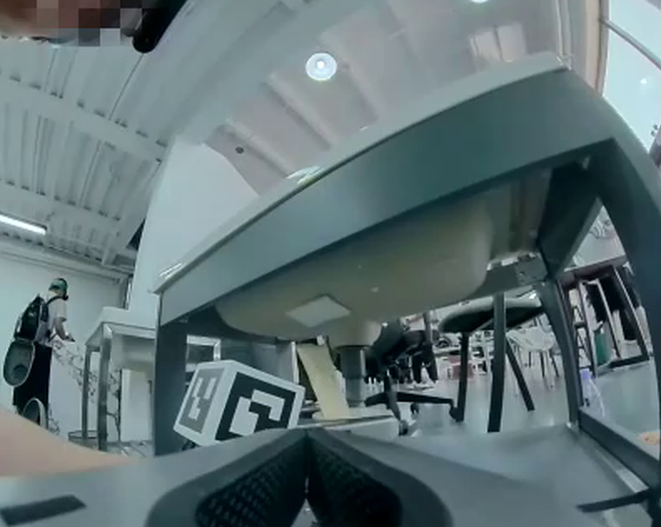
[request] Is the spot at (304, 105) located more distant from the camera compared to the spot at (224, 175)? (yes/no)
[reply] Yes.
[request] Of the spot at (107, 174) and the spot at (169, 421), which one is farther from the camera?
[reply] The spot at (107, 174).
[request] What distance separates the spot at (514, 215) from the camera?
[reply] 0.32 metres.
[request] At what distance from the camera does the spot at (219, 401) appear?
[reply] 0.15 metres.
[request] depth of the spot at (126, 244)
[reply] 3.21 metres.
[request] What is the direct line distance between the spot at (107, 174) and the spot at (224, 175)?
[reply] 1.61 metres.
